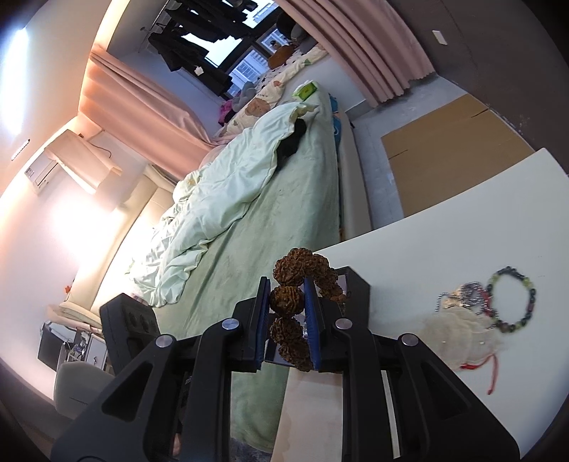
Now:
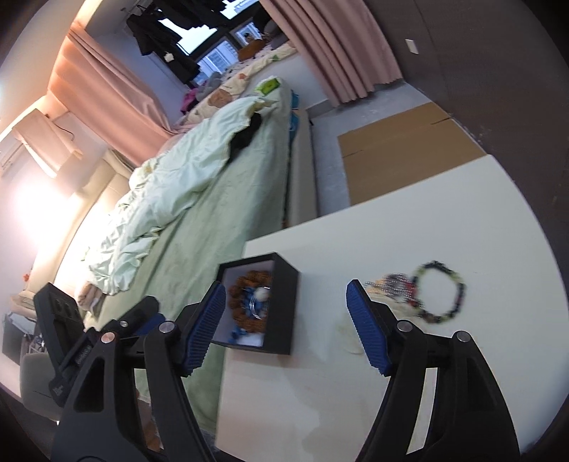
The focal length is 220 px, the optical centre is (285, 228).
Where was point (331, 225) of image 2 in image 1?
[400, 233]
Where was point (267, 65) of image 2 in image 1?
[300, 71]
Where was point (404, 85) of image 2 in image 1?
[438, 79]
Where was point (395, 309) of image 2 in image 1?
[472, 321]
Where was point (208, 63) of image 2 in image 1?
[237, 74]
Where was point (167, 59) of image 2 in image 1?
[197, 72]
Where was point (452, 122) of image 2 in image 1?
[490, 113]
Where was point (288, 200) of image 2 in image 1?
[342, 207]
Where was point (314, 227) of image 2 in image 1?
[382, 235]
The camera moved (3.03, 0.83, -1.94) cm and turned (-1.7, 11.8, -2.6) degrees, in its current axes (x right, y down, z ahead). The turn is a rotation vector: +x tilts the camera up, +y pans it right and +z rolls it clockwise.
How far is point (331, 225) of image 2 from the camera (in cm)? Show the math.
Same point in image 1: (400, 233)
Lens distortion: too large to triangulate
Estimated depth ≈ 31.2 cm
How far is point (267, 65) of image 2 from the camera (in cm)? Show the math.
Same point in image 1: (300, 71)
Lens distortion: too large to triangulate
Estimated depth ≈ 128.5 cm
